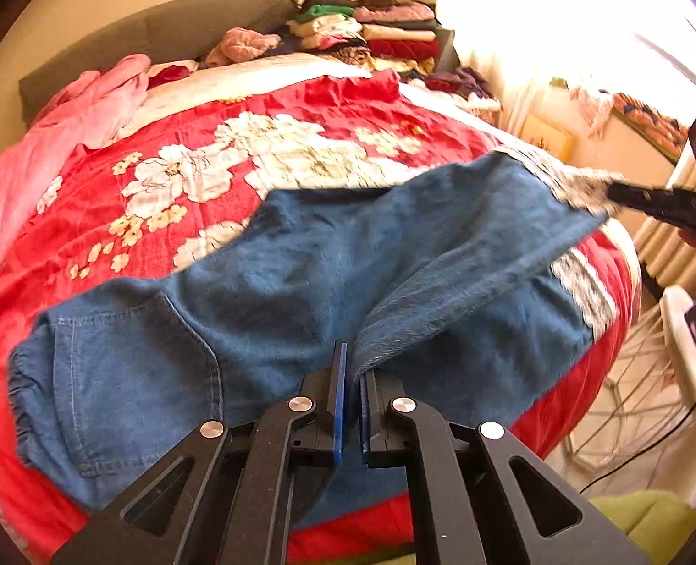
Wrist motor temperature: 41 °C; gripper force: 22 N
i need the depth for the red floral bedspread @ (332, 109)
(Unit: inches)
=> From where the picture was taken, the red floral bedspread @ (332, 109) is about 16.5 in away.
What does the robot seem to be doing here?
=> It seems to be folding or spreading out a denim garment on a bed.
Camera-to-point (526, 408) range in inches?
=> The distance between the camera and point (526, 408) comes out to 5.9 in.
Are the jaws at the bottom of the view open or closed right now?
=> They are nearly closed, with fabric pinched between them.
Is point (210, 257) in front of point (219, 426), as seen from the camera? (Y/N)
=> N
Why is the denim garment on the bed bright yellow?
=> It isn't yellow; it's blue.
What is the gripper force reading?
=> 22 N
What's the range from the camera to point (162, 184) in inches?
=> The estimated depth of point (162, 184) from the camera is 10.2 in.
